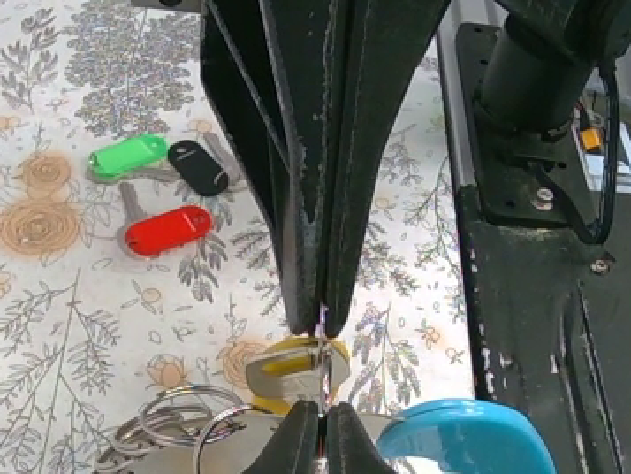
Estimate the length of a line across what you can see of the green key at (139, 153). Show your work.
Physical span ~ 4.8 cm
Edge pixels: (91, 169), (168, 144)
Span in the image = sqrt((168 - 91)**2 + (169 - 144)**2) = 81 px
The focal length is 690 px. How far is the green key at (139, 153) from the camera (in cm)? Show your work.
Distance = focal length * physical span / span in the image = 690 * 4.8 / 81 = 40.9 cm
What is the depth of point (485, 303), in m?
0.38
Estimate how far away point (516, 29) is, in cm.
40.3
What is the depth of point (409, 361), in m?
0.35
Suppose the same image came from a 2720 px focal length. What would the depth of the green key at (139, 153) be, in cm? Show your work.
Distance = focal length * physical span / span in the image = 2720 * 4.8 / 81 = 161.2 cm
